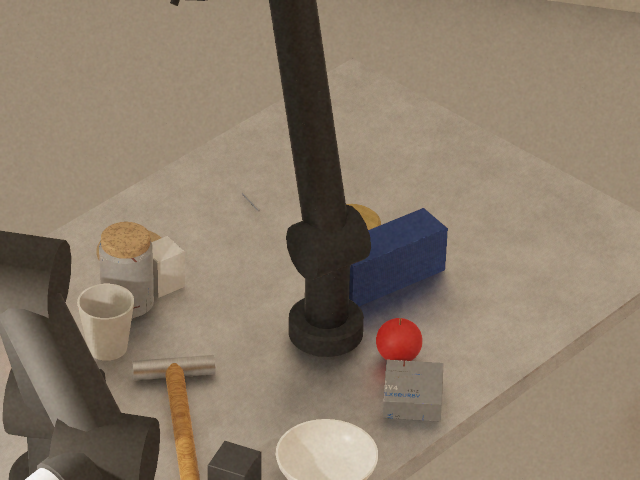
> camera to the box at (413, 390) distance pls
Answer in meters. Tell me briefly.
The camera sees the box at (413, 390) at a depth of 3.41 m.
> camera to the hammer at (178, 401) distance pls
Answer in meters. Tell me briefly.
The camera sees the hammer at (178, 401) at a depth of 3.39 m.
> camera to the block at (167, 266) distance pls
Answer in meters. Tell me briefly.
The camera sees the block at (167, 266) at a depth of 3.58 m.
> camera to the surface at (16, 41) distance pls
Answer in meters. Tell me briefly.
The camera sees the surface at (16, 41) at a depth of 5.67 m.
